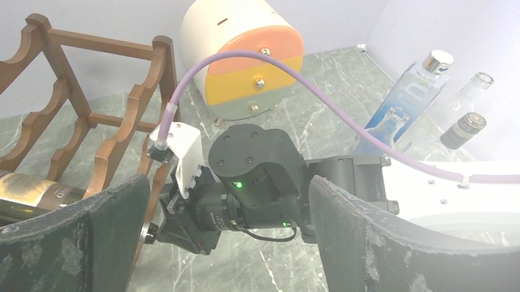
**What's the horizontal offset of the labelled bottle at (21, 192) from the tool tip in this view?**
Left 26.8 centimeters

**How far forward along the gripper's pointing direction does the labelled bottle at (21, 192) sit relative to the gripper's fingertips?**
9.2 centimeters

